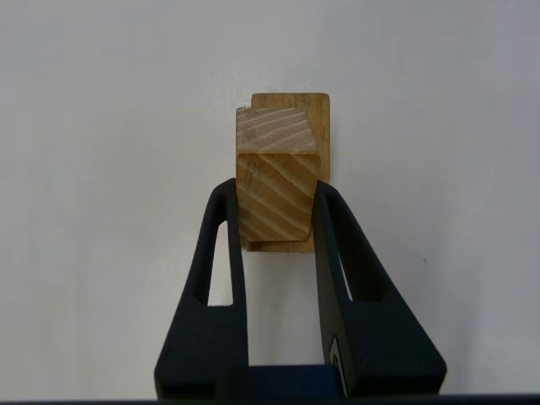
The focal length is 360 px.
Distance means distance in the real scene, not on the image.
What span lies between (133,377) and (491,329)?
15.7 centimetres

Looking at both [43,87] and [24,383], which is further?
[43,87]

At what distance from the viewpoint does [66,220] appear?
6.63 inches

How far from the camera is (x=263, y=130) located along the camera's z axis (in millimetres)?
118

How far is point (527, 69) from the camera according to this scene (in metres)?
0.176

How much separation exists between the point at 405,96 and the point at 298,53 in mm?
55

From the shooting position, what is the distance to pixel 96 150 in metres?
0.173

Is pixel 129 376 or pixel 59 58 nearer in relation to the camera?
pixel 129 376

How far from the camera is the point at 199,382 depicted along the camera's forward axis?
0.064m

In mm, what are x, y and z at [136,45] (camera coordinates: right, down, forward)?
(-68, -80, 181)

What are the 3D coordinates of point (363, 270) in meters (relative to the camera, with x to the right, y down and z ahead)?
(0.024, 0.018, 0.095)

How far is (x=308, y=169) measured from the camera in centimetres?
11.5

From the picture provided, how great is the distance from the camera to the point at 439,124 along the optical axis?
0.173 m

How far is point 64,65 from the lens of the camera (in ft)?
0.593

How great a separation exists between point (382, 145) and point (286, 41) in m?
0.070

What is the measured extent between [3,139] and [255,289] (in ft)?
0.483

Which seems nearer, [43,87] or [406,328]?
[406,328]
